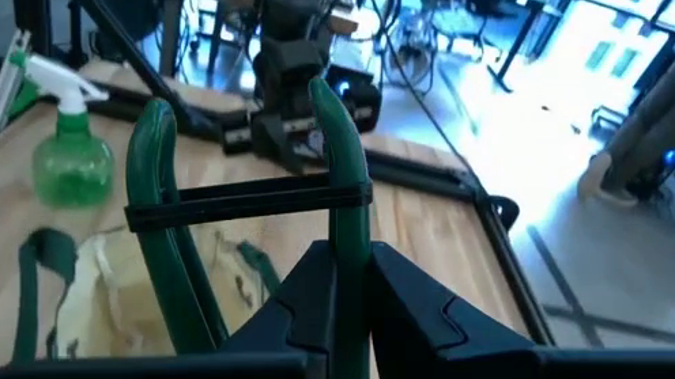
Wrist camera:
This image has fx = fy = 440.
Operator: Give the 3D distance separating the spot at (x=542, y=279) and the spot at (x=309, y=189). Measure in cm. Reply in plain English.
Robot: The distance from the spot at (x=542, y=279) to the spot at (x=309, y=189) is 225.0 cm.
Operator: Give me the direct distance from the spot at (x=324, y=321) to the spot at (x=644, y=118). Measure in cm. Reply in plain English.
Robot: Going straight from the spot at (x=324, y=321) to the spot at (x=644, y=118) covers 327.0 cm.
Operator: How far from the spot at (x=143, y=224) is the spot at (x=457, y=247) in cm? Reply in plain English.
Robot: Straight-line distance, the spot at (x=457, y=247) to the spot at (x=143, y=224): 61.1 cm.
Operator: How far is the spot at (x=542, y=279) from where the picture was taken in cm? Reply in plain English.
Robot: The spot at (x=542, y=279) sits 209.4 cm from the camera.
